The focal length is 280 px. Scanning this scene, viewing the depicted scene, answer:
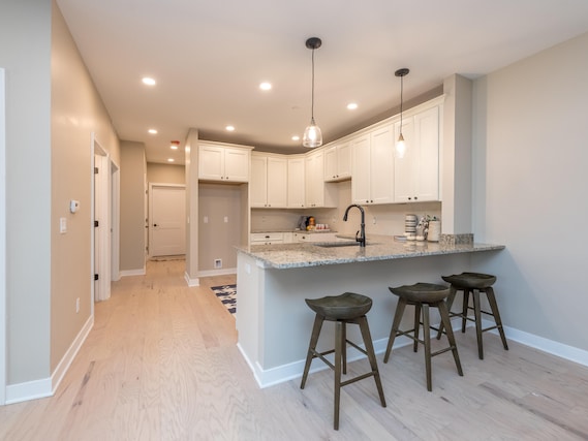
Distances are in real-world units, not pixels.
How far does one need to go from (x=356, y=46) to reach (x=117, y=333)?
357 cm

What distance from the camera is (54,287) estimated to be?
1.93 metres

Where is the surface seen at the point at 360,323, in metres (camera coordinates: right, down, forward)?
(0.42, 0.66, 1.79)

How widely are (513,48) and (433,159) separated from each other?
1.13 metres

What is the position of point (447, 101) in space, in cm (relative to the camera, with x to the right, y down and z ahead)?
(163, -126, 302)

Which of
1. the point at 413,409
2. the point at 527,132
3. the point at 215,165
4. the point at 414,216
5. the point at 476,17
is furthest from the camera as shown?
the point at 215,165

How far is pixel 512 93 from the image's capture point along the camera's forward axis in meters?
2.81

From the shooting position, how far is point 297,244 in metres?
2.78

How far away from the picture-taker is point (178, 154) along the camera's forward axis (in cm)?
645

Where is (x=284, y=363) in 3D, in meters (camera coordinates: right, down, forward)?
(-0.07, 1.07, 2.09)

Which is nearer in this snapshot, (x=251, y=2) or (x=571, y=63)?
(x=251, y=2)

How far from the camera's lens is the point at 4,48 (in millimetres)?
1722

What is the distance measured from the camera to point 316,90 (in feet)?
10.7

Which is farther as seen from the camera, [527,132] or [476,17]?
[527,132]

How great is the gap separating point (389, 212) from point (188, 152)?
3.46 metres

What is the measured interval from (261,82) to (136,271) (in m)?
4.49

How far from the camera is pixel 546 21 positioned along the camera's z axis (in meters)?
2.18

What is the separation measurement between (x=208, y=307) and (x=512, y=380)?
3.15 metres

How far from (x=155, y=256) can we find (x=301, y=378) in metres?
6.62

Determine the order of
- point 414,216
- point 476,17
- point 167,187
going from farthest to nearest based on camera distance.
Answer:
point 167,187
point 414,216
point 476,17

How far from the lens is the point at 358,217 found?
4794 mm

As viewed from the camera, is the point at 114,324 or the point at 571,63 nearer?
the point at 571,63

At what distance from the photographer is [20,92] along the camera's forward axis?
1.76 meters
